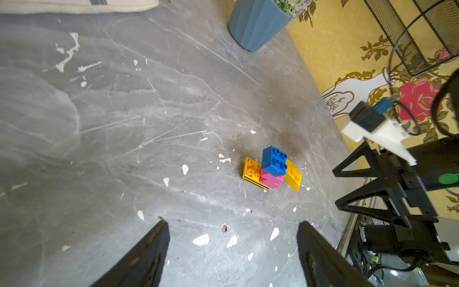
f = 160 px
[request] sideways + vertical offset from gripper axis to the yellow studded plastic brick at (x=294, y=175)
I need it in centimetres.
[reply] 13.1 right, 12.5 down
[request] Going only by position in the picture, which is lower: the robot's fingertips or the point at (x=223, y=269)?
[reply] The point at (x=223, y=269).
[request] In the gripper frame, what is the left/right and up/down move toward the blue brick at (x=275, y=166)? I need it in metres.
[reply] 0.061 right, 0.044 down
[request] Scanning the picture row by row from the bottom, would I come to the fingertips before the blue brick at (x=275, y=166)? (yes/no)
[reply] Yes.
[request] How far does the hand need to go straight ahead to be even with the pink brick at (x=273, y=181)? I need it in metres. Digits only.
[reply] 0.140
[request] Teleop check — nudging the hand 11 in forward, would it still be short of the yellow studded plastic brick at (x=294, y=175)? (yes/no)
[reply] No.
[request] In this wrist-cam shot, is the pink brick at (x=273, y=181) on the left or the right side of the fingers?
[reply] right
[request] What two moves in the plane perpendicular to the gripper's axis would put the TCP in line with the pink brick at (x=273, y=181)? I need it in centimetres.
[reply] 6.9 right, 8.7 down
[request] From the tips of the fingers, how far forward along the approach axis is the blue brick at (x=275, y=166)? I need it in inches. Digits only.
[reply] 4.7
